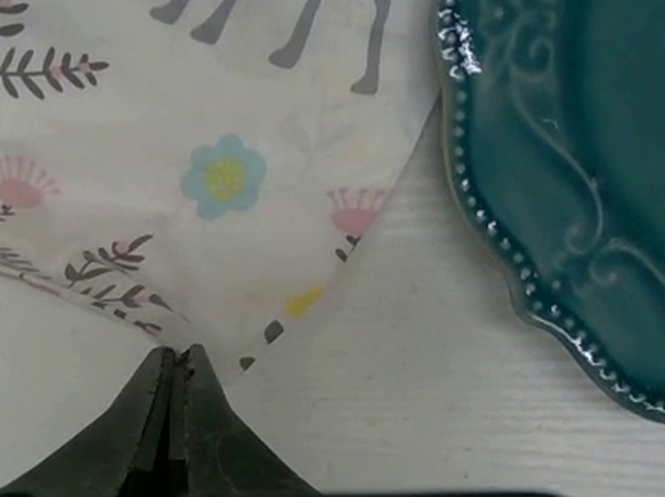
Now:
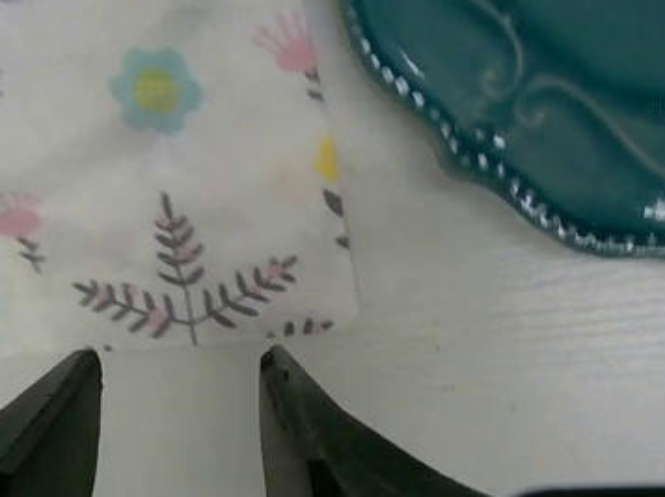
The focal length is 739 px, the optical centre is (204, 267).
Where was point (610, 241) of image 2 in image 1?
[659, 405]
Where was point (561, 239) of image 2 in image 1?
[614, 395]
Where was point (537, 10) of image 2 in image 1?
[622, 180]
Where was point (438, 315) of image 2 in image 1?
[473, 442]
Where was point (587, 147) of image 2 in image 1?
[650, 314]
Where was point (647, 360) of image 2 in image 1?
out of view
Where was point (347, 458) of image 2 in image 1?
on the gripper
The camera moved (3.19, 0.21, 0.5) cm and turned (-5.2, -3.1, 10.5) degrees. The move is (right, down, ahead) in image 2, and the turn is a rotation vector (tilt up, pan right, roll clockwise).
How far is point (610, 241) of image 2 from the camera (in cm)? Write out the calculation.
In image 1: (659, 405)
Lens distortion: small
Corrected for the turn = (659, 405) rotated by (5.2, 3.1, -10.5) degrees = (724, 250)
Disparity in x = 724 - 610 = 114 px
Pixels from centre = 724 - 204 = 520 px
Depth = (focal length * move right - pixels from centre * move ahead) / disparity = (739 * 3.19 - 520 * 0.5) / 114 = (2357.41 - 260) / 114 = 2097.41 / 114 = 18.4 cm
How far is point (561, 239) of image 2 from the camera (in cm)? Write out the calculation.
In image 1: (614, 395)
Lens distortion: small
Corrected for the turn = (614, 395) rotated by (5.2, 3.1, -10.5) degrees = (676, 248)
Disparity in x = 676 - 561 = 115 px
Pixels from centre = 676 - 204 = 472 px
Depth = (focal length * move right - pixels from centre * move ahead) / disparity = (739 * 3.19 - 472 * 0.5) / 115 = (2357.41 - 236) / 115 = 2121.41 / 115 = 18.4 cm
